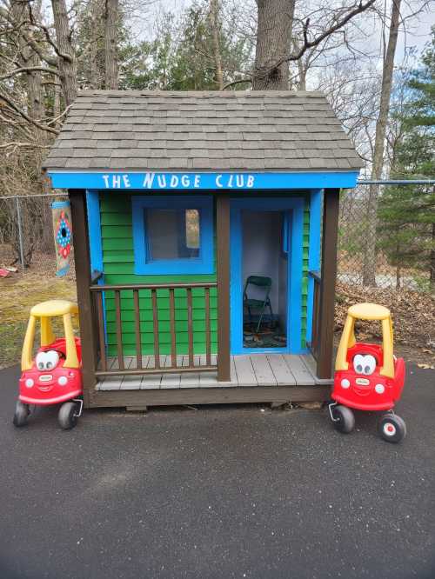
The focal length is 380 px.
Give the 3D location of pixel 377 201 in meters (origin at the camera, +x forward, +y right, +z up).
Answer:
(7.21, 3.03, 1.68)

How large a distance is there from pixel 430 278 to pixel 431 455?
14.2 feet

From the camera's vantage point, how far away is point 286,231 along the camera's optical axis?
4.45 metres

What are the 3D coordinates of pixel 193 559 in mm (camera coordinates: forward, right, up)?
(2055, -129, -1462)

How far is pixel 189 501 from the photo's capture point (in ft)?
8.16

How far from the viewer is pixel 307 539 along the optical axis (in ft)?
7.14

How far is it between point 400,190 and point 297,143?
5329 millimetres

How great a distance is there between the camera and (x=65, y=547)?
214 centimetres

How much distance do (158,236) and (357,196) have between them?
423 centimetres

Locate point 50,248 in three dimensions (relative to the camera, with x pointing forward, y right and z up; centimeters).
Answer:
(1294, -568, 141)

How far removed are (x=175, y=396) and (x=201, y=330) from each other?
93cm

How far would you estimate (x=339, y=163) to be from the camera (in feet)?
10.4

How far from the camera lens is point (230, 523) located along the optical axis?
2.30m

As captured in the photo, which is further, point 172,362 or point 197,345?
point 197,345

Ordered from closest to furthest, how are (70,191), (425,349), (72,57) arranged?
(70,191) < (425,349) < (72,57)

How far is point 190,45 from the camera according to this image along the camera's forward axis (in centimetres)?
1340

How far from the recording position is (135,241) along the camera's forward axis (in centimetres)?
400

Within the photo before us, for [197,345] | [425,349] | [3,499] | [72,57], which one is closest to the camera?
[3,499]

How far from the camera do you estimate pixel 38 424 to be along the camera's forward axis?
3.39m

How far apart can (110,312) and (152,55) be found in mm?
13873

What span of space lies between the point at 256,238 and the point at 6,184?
852 cm

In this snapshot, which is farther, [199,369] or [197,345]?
[197,345]

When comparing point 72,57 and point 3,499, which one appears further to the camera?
point 72,57
